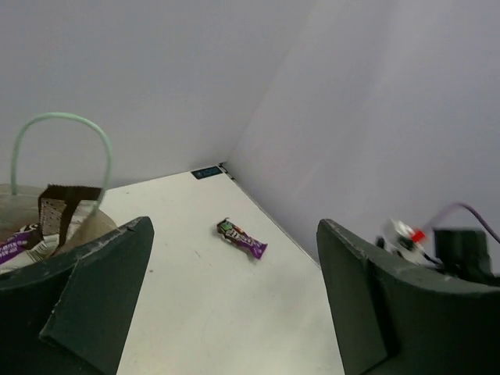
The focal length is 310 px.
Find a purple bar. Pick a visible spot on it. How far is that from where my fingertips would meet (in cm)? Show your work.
Where the fingertips would meet: pixel (233, 225), depth ≈ 14.9 cm
Purple bar: pixel (241, 239), depth ≈ 72.3 cm
Ahead = object depth - fingertip depth = 72.3 - 14.9 = 57.4 cm
Right of the fingertips ≈ 0.0 cm
Down from the fingertips ≈ 9.8 cm
Straight-line distance = sqrt(ahead^2 + right^2 + down^2) = sqrt(57.4^2 + 0.0^2 + 9.8^2) = 58.2 cm
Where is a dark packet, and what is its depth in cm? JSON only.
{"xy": [64, 208], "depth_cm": 27.6}
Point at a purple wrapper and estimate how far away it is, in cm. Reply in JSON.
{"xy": [13, 247], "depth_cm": 26.3}
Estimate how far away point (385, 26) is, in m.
0.655
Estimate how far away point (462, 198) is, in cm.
63.9
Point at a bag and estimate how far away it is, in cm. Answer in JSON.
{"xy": [74, 228], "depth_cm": 29.5}
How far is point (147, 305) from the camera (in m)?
0.528
